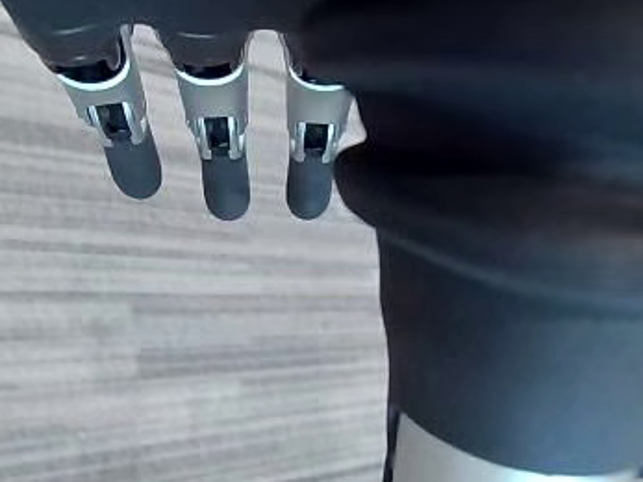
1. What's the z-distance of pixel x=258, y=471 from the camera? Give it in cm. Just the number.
60.0
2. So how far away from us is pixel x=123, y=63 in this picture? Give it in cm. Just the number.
13.2
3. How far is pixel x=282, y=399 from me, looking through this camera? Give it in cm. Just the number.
64.2
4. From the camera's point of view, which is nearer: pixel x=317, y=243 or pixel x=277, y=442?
pixel x=277, y=442
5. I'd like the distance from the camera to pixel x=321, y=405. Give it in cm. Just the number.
67.1
